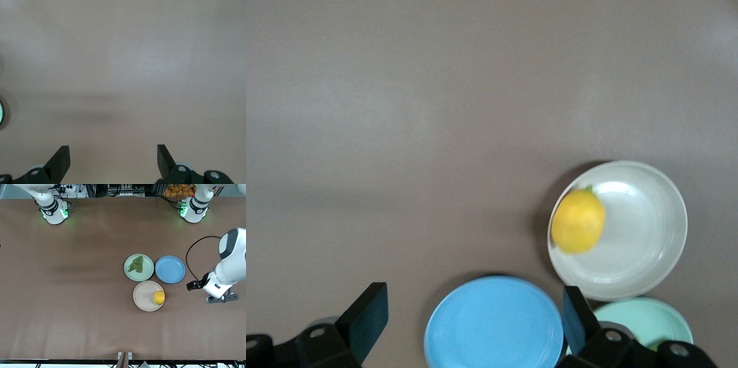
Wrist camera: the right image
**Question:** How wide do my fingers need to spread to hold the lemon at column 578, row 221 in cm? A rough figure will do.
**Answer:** Roughly 6 cm.

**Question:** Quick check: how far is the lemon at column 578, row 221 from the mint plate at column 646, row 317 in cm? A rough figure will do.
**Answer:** Close to 23 cm.

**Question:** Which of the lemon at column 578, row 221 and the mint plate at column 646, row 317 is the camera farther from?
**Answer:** The mint plate, it's more distant.

